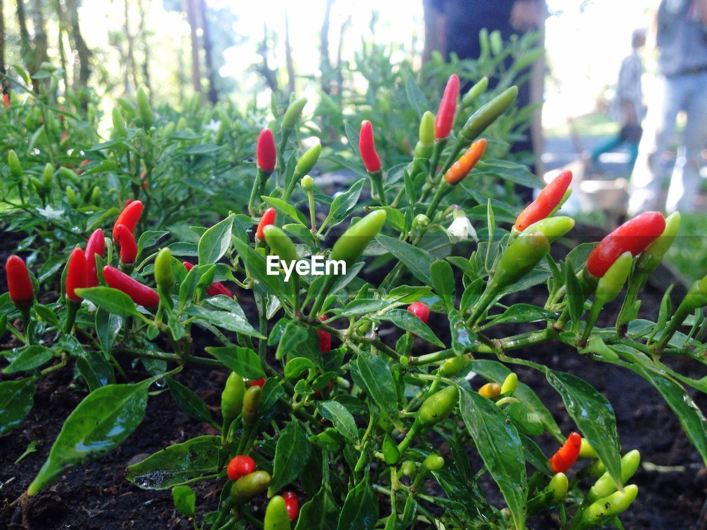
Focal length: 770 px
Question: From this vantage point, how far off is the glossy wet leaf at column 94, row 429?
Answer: Approximately 25.5 centimetres.

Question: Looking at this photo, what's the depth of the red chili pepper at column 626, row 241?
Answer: Approximately 25.7 centimetres.

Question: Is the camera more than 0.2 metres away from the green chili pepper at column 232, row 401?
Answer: Yes.

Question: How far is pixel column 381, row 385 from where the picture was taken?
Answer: Approximately 26.5 centimetres.

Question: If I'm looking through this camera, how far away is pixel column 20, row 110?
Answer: Approximately 38.9 centimetres.

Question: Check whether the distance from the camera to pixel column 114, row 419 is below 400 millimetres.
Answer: Yes.

